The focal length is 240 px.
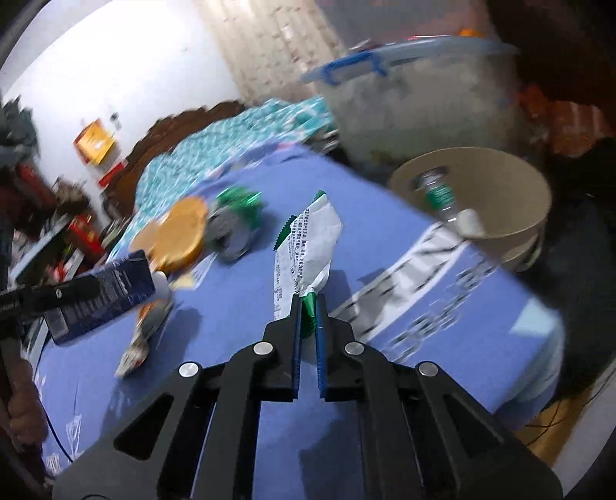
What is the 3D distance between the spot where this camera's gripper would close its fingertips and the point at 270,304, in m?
0.070

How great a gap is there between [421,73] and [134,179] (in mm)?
2442

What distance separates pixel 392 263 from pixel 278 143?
0.513 metres

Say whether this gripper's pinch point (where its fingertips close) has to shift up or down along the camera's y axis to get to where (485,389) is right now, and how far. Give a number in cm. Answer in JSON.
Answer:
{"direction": "down", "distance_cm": 3.9}

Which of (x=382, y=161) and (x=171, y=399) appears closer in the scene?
(x=171, y=399)

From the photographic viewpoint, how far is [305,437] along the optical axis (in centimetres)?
9.9

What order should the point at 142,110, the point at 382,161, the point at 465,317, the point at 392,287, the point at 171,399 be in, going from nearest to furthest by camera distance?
the point at 171,399 → the point at 465,317 → the point at 392,287 → the point at 382,161 → the point at 142,110

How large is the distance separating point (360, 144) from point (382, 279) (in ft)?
1.552

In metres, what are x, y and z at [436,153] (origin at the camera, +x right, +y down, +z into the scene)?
(0.204, -0.148, 0.315)

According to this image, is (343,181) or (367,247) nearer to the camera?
(367,247)

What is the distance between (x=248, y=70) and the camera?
1726mm

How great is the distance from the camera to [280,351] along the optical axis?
0.246ft

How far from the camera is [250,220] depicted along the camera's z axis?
10.60 inches

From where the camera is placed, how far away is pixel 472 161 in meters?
0.286

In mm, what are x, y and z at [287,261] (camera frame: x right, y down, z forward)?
(-12, 8, 142)

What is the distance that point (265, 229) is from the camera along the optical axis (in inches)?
11.48

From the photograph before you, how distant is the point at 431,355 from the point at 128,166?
8.562 feet

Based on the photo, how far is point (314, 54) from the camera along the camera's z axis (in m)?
1.117

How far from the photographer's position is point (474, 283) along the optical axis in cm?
12.7

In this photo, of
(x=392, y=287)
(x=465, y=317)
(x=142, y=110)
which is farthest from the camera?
(x=142, y=110)

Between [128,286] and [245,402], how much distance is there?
167 millimetres

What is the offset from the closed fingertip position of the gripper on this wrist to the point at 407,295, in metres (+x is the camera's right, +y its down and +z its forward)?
(0.065, -0.005, 0.016)

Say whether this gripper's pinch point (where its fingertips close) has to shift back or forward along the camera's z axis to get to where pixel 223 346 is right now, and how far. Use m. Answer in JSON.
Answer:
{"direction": "forward", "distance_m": 0.043}

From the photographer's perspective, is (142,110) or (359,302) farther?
(142,110)

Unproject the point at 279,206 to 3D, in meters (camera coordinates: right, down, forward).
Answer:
(-0.039, -0.056, 0.323)

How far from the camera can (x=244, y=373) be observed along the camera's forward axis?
63 mm

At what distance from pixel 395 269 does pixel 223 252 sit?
188 mm
